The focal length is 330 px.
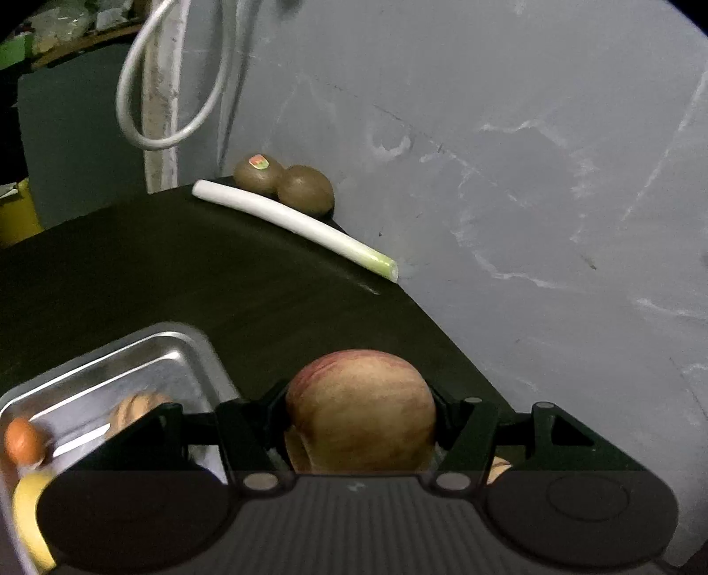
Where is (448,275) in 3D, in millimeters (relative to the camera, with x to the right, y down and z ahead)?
(81, -28, 285)

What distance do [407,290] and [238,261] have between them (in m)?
0.168

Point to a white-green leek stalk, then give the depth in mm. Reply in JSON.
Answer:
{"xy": [296, 223], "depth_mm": 320}

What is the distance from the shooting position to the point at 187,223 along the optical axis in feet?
0.988

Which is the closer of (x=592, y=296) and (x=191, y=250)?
(x=592, y=296)

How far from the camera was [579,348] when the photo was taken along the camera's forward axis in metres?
0.210

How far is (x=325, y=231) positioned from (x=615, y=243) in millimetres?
256

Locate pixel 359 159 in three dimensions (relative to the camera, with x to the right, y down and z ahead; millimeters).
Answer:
(1, -151, 314)

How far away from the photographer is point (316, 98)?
32.2cm

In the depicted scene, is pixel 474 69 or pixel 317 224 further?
pixel 317 224

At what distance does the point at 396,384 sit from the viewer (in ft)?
0.347

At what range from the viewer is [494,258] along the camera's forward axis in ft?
0.802

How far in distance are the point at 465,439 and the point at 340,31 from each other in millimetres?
373

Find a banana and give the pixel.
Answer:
[31,521]

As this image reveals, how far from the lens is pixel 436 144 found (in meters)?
0.242

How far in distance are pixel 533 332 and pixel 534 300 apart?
28 mm

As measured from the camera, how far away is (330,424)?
0.331 feet

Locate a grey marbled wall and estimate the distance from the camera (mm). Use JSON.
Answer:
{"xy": [531, 176], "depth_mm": 196}

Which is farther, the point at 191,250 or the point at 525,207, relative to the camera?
the point at 191,250

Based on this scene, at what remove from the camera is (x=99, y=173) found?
66.4cm

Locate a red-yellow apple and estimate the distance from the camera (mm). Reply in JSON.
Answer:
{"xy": [361, 419], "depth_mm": 100}

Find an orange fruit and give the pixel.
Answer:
[22, 442]

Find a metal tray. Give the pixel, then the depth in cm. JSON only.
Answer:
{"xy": [132, 358], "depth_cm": 19.2}
